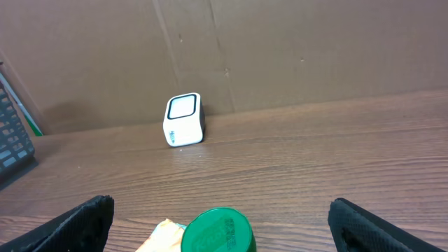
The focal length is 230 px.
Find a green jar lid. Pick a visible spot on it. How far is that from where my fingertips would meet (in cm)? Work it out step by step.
Where the fingertips would meet: at (221, 208), depth ≈ 9.5 cm
Green jar lid: at (218, 232), depth ≈ 20.4 cm
Ahead = object depth − fingertip depth = 20.4 − 9.5 = 10.9 cm
Right of the fingertips ≈ -0.3 cm
Down from the fingertips ≈ 6.2 cm
Total distance = √(ahead² + right² + down²) = √(10.9² + (-0.3)² + 6.2²) = 12.5 cm
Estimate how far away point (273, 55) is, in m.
0.557
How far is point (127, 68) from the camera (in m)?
0.676
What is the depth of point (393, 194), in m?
0.290
